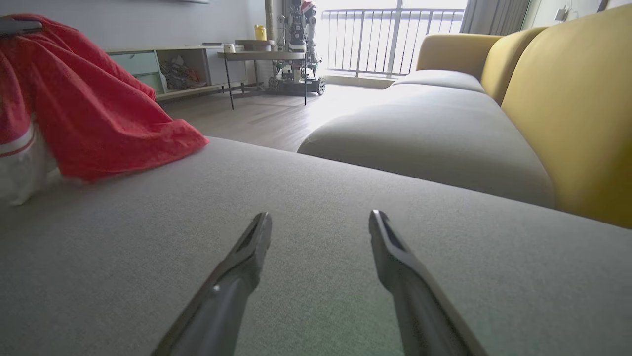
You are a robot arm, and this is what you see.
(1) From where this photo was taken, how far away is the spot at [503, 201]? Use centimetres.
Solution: Approx. 30.8cm.
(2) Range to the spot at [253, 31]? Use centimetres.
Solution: Approx. 316.0cm.
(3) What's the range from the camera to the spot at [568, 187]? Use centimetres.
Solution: Approx. 45.8cm.
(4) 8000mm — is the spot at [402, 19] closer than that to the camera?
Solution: Yes.
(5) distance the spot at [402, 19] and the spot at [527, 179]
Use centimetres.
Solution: Approx. 374.0cm.
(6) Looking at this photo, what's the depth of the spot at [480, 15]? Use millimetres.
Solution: Approx. 2719mm.
